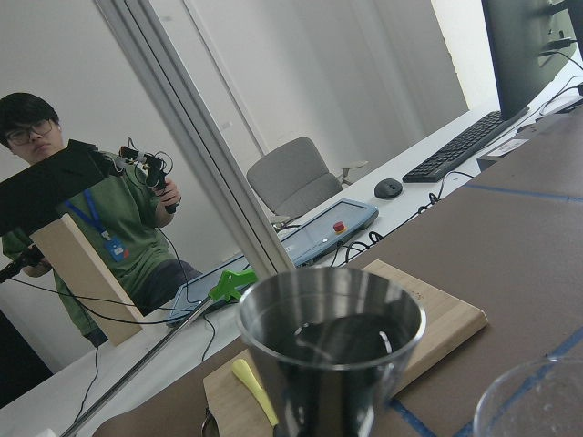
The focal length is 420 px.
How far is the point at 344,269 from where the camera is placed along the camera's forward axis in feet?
0.72

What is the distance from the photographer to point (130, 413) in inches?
26.23

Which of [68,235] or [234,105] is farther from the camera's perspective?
[234,105]

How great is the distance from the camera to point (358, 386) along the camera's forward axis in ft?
0.55

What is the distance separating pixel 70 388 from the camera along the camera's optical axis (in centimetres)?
113.3

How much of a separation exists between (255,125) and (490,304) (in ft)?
7.43

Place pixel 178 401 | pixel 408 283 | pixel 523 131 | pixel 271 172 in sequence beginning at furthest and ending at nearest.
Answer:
pixel 271 172
pixel 523 131
pixel 178 401
pixel 408 283

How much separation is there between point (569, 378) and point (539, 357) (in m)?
0.26

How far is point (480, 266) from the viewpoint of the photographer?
0.57 meters

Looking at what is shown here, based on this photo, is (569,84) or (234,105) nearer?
(569,84)

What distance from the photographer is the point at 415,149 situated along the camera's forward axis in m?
1.52

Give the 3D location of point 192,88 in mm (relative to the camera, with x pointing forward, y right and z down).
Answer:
(606, -142, -189)

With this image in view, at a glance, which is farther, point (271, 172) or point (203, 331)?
point (271, 172)

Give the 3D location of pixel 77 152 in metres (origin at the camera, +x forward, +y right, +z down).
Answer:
(1.133, -0.573, -0.183)

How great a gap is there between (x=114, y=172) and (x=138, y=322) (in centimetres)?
42.8

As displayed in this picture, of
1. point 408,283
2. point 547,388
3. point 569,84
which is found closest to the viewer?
point 547,388

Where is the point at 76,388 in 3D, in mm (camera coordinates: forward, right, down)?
(1113, -566, 442)

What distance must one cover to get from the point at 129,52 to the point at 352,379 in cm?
56.3

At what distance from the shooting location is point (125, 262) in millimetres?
1561

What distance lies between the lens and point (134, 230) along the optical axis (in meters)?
1.61

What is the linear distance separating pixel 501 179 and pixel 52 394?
1231 mm

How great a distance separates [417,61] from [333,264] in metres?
1.79

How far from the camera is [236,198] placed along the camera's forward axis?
2.135 ft
